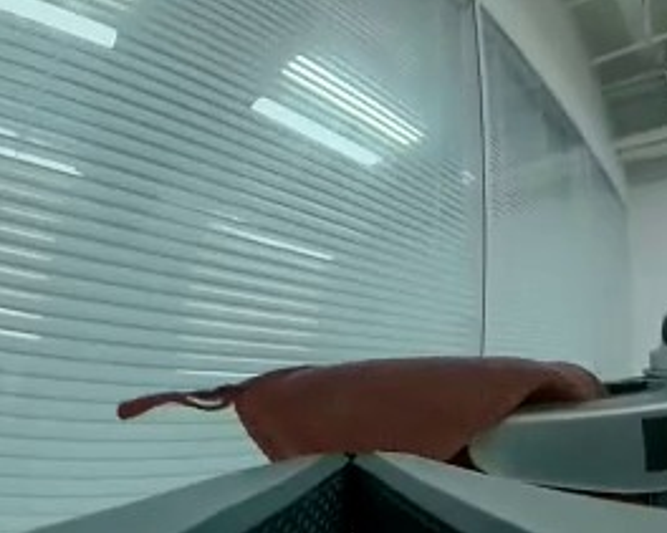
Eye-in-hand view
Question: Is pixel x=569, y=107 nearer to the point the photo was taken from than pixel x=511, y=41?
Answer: no

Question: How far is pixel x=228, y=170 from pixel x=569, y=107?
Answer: ~1.565 meters

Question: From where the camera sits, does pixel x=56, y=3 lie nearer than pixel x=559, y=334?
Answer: yes

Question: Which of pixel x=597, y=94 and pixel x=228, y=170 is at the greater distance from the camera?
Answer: It would be pixel x=597, y=94.

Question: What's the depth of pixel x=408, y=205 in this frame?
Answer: 0.727 meters from the camera.

